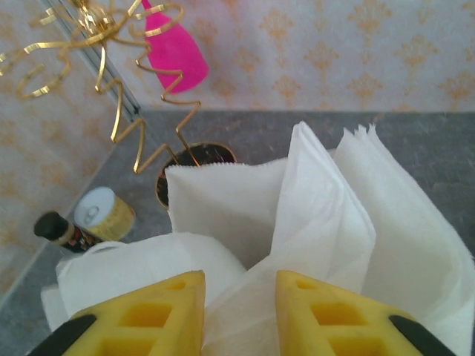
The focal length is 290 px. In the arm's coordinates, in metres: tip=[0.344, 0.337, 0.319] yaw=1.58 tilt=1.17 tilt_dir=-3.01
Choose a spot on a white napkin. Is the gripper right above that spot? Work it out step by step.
White napkin: pixel (323, 233)
Going straight down, the gripper lands at: (242, 285)
Offset right in the picture ≈ 0.028 m
Offset up in the picture ≈ 0.019 m
Picture right, in the arm's axes = (cos(yaw), sin(yaw)) = (cos(1.58), sin(1.58)) = (-0.009, 1.000)
Picture up, in the arm's axes = (-sin(yaw), cos(yaw)) = (-1.000, -0.009)
Move = offset right * picture right + offset up * picture up = 0.028 * (-0.009, 1.000) + 0.019 * (-1.000, -0.009) = (-0.019, 0.028) m
Goal = tip + move = (0.344, 0.337) + (-0.019, 0.028) = (0.325, 0.365) m
Length of the move = sqrt((-0.019)^2 + 0.028^2) = 0.034 m
Lined up (within 0.02 m)? 0.034 >= 0.02, so no
